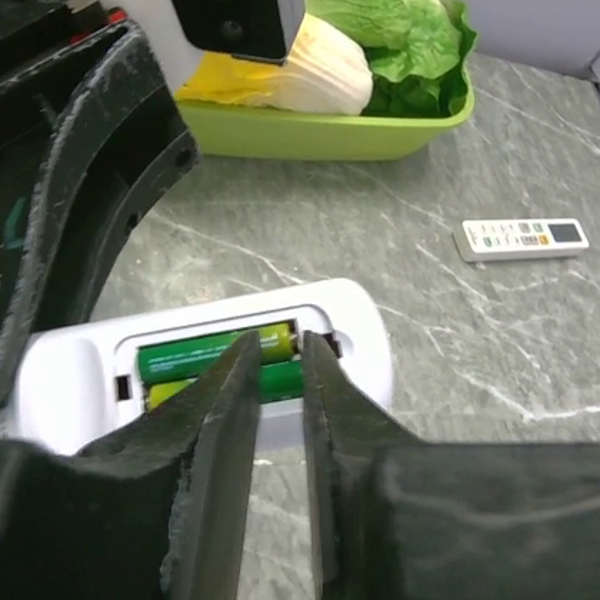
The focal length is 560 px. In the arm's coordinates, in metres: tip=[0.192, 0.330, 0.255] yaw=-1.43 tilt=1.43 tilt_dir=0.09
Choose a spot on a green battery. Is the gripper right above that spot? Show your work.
Green battery: at (176, 360)
Spot straight below the gripper: (269, 361)
Offset right in the image ~ -0.025 m
Offset up in the image ~ 0.001 m
Image right, in the arm's axes = (cos(yaw), sin(yaw)) = (cos(-1.43), sin(-1.43)) = (0.140, -0.990)
Image up, in the arm's axes = (-sin(yaw), cos(yaw)) = (0.990, 0.140)
Move = offset right * image right + offset up * image up = -0.025 * (0.140, -0.990) + 0.001 * (0.990, 0.140) = (-0.003, 0.025) m
Goal = tip + move = (0.192, 0.330) + (-0.003, 0.025) = (0.189, 0.355) m
Length of the move = sqrt((-0.003)**2 + 0.025**2) = 0.025 m
Lined up (within 0.02 m)? 0.025 >= 0.02, so no
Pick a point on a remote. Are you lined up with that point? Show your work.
Remote: at (483, 239)
Spot straight below the gripper: (269, 361)
Offset right in the image ~ 0.258 m
Offset up in the image ~ 0.244 m
Image right, in the arm's axes = (cos(yaw), sin(yaw)) = (cos(-1.43), sin(-1.43)) = (0.140, -0.990)
Image up, in the arm's axes = (-sin(yaw), cos(yaw)) = (0.990, 0.140)
Move = offset right * image right + offset up * image up = 0.258 * (0.140, -0.990) + 0.244 * (0.990, 0.140) = (0.278, -0.221) m
Goal = tip + move = (0.192, 0.330) + (0.278, -0.221) = (0.470, 0.109) m
Length of the move = sqrt(0.278**2 + (-0.221)**2) = 0.355 m
Lined up (within 0.02 m)? 0.355 >= 0.02, so no
